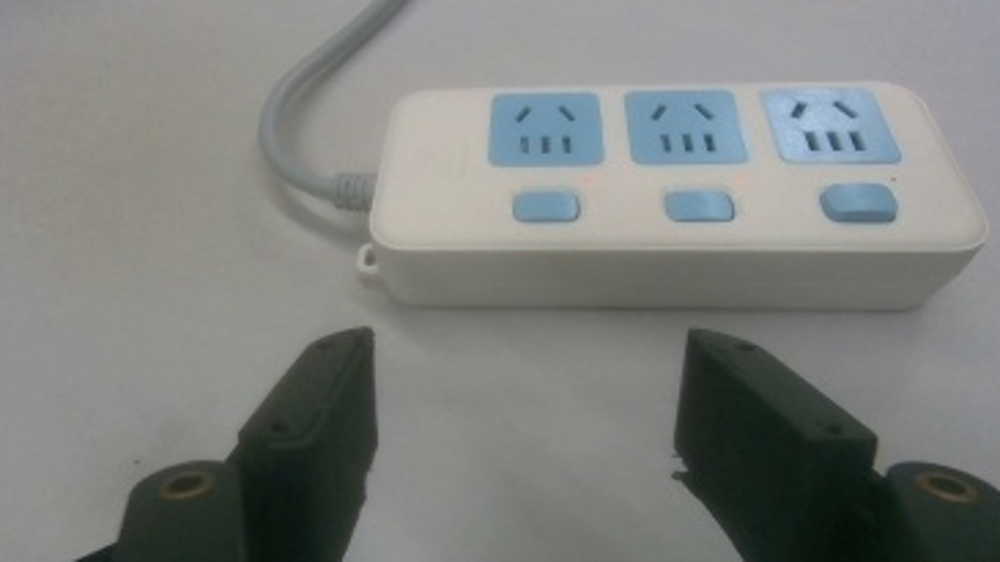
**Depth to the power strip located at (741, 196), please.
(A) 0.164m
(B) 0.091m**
A

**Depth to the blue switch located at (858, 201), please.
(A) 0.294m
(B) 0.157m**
B

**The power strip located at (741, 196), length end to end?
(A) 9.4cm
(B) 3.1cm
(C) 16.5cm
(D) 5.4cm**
C

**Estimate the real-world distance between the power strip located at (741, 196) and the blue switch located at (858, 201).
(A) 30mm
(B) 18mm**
A

